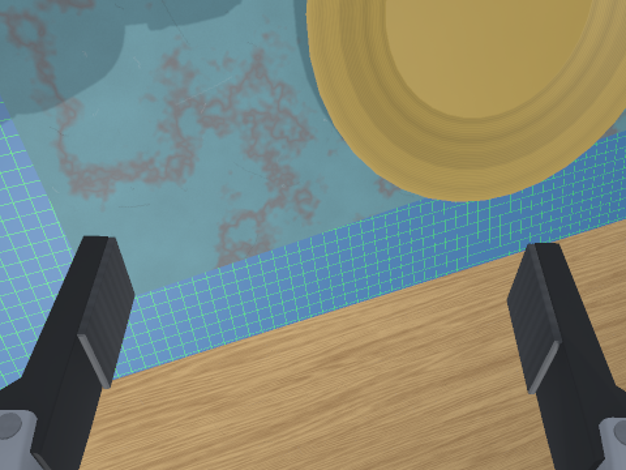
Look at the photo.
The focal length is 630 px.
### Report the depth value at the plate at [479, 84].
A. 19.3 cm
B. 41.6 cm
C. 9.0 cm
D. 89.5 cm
B

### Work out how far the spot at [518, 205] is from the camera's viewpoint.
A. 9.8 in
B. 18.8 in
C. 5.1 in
B

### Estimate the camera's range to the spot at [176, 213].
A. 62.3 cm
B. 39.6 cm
B

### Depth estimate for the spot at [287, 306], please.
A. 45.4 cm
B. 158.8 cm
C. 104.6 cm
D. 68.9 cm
A

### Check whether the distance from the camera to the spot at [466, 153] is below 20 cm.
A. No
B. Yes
A

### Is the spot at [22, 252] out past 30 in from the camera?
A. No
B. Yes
A

